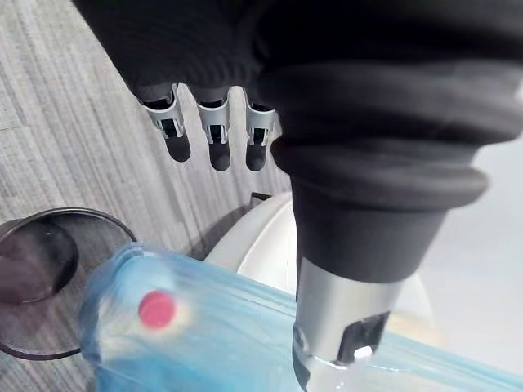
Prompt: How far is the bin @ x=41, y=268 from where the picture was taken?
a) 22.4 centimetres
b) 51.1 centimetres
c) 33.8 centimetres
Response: b

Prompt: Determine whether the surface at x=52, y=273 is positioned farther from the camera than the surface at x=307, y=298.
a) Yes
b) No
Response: a

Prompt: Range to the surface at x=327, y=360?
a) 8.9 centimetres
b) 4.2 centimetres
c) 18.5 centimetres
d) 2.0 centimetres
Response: a

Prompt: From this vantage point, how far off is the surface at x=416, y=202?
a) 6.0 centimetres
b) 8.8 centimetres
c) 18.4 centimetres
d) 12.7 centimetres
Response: a

